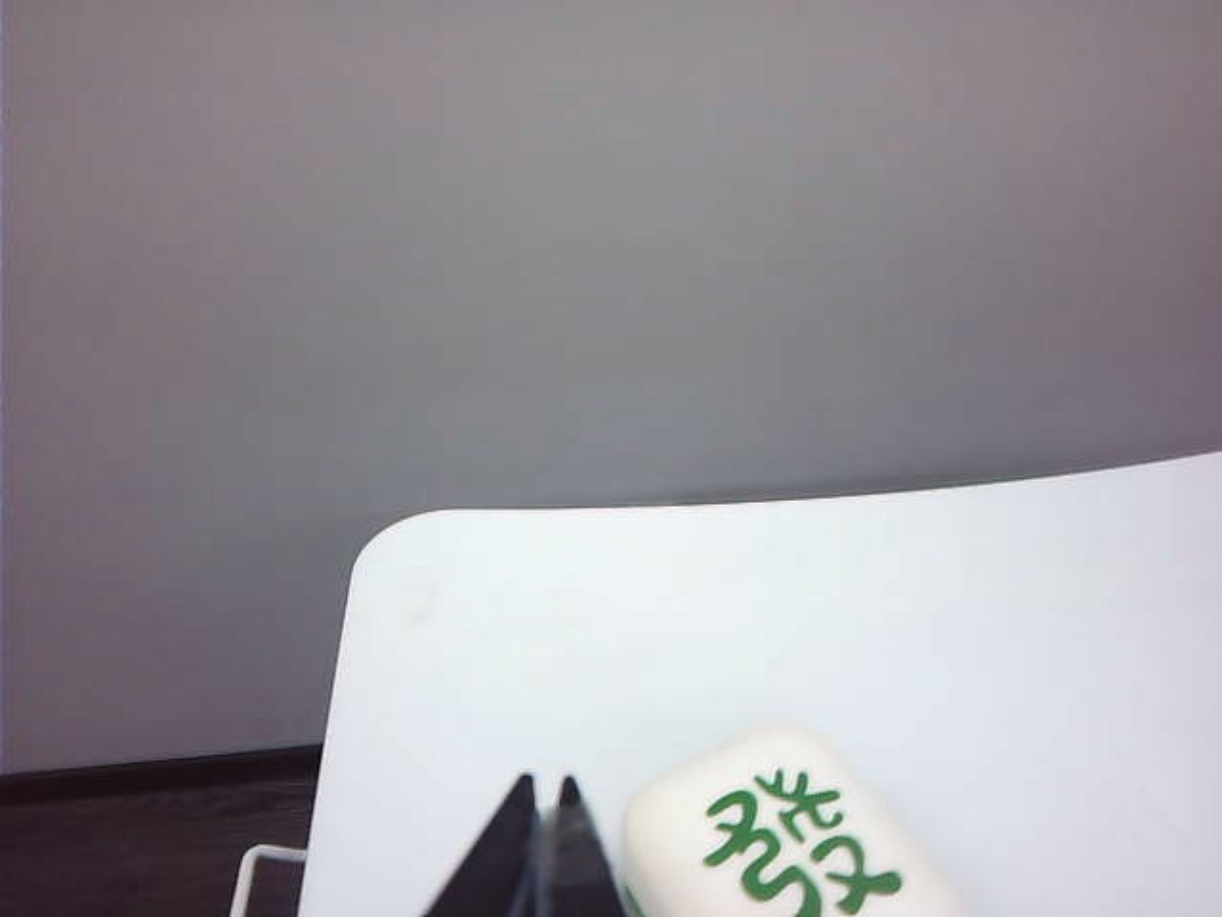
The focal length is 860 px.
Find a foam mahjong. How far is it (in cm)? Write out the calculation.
Pixel: (793, 849)
Edge pixels: (625, 822), (898, 822)
Span in the image = 898 - 625 = 273 px
Actual span ≈ 8.9 cm
Distance from the camera = focal length * actual span / span in the image = 860 * 8.9 / 273 = 28.0 cm
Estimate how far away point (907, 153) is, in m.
0.774
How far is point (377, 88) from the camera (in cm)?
69.3
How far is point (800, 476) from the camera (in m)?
0.965
